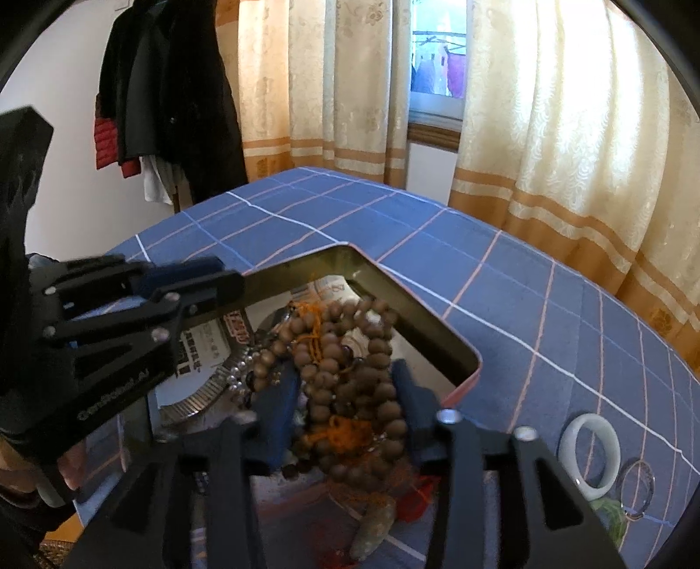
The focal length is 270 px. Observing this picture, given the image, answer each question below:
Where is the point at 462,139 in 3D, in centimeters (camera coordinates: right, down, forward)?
(30.1, -39.5, 52.8)

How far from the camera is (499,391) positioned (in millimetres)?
161

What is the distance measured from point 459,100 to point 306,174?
0.564 metres

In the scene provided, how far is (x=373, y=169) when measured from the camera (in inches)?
27.13

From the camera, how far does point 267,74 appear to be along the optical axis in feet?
2.285

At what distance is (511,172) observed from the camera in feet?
1.757

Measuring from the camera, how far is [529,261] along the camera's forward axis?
0.278 meters

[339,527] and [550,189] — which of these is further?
[550,189]

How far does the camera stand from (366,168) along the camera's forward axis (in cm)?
69.4

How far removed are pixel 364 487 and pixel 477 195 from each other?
2.345 ft

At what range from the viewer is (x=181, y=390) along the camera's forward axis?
0.159m

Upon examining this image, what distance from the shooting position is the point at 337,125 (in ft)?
2.157

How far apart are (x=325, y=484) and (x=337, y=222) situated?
11.69 inches

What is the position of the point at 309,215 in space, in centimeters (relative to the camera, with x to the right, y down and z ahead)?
(-4.3, -11.2, 34.7)

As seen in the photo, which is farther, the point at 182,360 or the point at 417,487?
the point at 182,360

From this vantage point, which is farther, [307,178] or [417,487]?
[307,178]

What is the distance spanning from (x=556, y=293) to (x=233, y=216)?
0.438m
